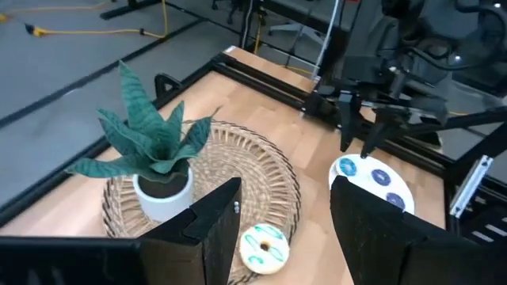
Prompt: One statement says the potted plant at (x=154, y=158) is right of the image centre; another says it is left. Which should be accepted, the second or the first?
Response: the second

Prompt: Is it wrong to say the cream donut at (x=263, y=247) isn't to the right of the potted plant at (x=154, y=158)?
Response: yes

